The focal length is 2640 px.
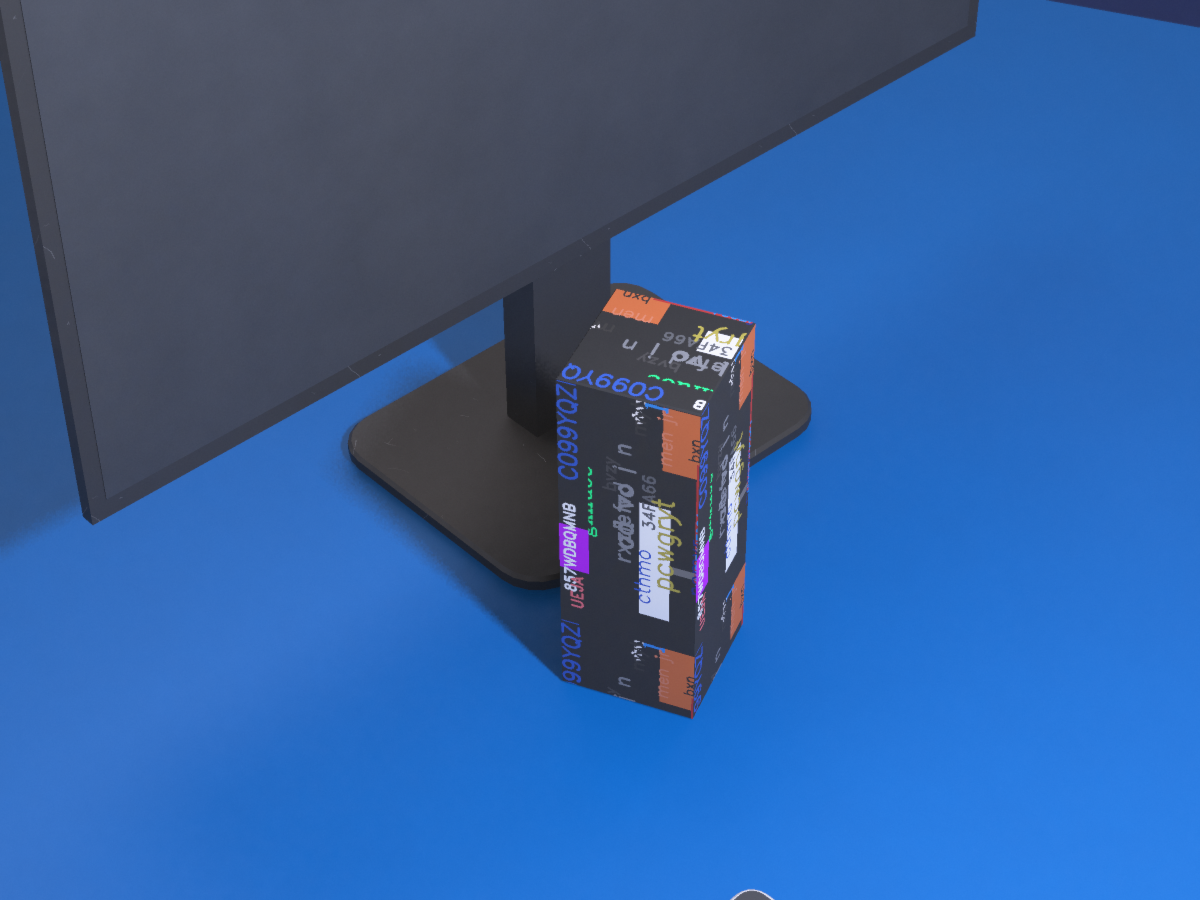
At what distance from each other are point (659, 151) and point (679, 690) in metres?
0.288

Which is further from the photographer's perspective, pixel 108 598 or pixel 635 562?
pixel 108 598

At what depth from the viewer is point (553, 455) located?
1.435 metres

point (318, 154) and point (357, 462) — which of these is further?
point (357, 462)

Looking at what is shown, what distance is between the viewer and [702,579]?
4.095 ft

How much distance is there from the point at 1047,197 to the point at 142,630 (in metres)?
0.633

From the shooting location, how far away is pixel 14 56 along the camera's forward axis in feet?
3.467

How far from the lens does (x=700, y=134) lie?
4.583ft

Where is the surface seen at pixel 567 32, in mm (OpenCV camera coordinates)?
(-16, -203, 1282)

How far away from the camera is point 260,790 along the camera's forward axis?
49.87 inches

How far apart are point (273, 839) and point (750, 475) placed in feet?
1.143

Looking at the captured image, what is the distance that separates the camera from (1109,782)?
1268 mm

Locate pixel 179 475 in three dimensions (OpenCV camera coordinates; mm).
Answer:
(-198, 12, 1246)

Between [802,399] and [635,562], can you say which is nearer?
[635,562]

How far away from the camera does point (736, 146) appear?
1424mm

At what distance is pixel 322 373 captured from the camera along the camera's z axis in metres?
1.280

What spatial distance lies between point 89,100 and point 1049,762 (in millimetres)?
552
